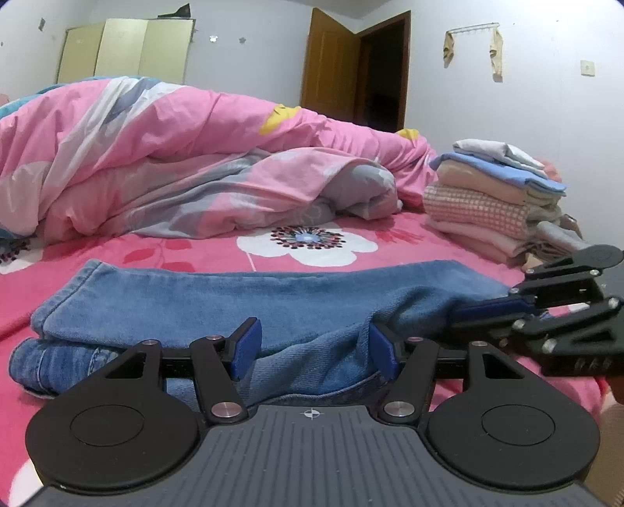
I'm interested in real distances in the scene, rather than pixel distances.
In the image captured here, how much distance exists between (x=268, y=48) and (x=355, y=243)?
2595 millimetres

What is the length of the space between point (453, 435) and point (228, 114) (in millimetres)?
551

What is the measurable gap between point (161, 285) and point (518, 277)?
20.52 inches

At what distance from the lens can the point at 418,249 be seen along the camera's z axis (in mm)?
532

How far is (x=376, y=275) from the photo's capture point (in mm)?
307

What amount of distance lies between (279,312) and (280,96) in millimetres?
2659

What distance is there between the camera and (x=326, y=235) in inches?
21.31

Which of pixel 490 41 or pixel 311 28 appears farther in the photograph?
pixel 311 28

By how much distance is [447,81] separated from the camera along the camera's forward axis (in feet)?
5.309

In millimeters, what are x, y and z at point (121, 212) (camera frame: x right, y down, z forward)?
(-323, -72, 414)

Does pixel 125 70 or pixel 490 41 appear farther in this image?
pixel 125 70

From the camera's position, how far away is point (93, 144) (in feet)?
1.050

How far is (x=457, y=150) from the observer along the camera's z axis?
57.6cm

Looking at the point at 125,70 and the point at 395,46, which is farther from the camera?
the point at 395,46

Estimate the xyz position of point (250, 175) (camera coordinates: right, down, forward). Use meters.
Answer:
(-0.111, -0.144, 0.505)

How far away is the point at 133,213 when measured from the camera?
417 mm

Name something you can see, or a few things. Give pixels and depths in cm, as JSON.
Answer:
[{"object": "rumpled quilt", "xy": [195, 156], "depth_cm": 47.5}]

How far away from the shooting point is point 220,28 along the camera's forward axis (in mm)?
1943
